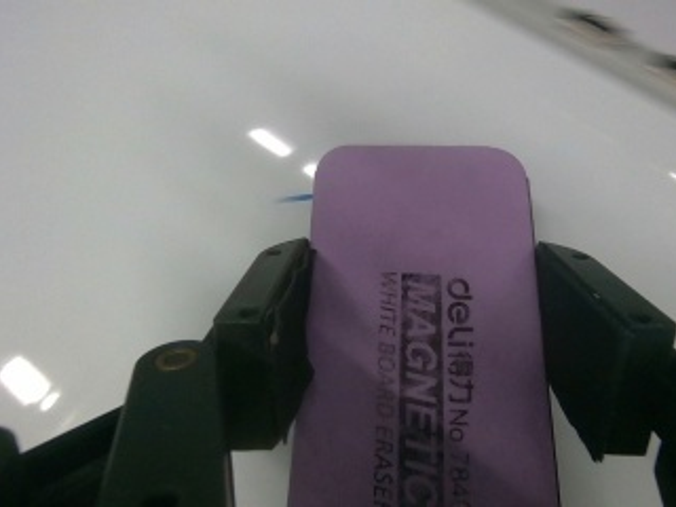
Euclidean the short blue stroke located at (292, 197)–the glossy whiteboard located at (87, 212): 61 mm
nearer item, the glossy whiteboard located at (87, 212) vs the purple eraser located at (432, 317): the purple eraser
estimated depth of the point at (377, 79): 151 mm
the short blue stroke located at (292, 197) distance to camera: 139 mm
